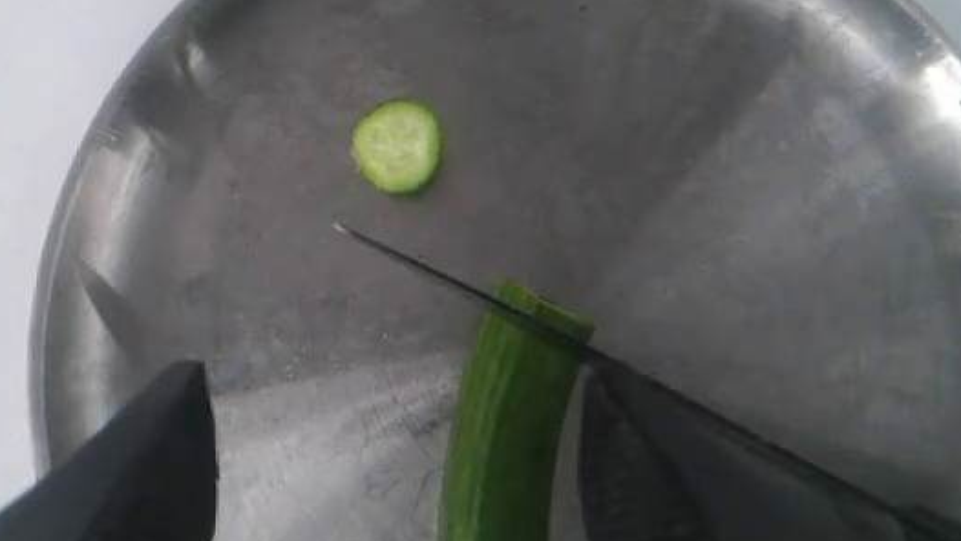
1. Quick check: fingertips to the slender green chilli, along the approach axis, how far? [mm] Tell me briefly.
59 millimetres or so.
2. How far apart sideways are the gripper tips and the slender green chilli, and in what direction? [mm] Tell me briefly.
Estimate: 24 millimetres to the right.
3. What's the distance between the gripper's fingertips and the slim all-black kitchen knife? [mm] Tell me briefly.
Something like 114 millimetres.
